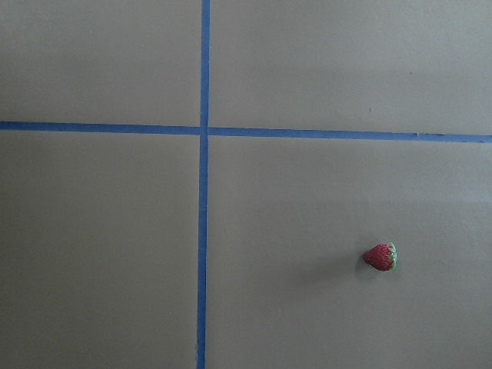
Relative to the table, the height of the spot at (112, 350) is 0.0 centimeters.
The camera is 42.7 centimeters above the table.
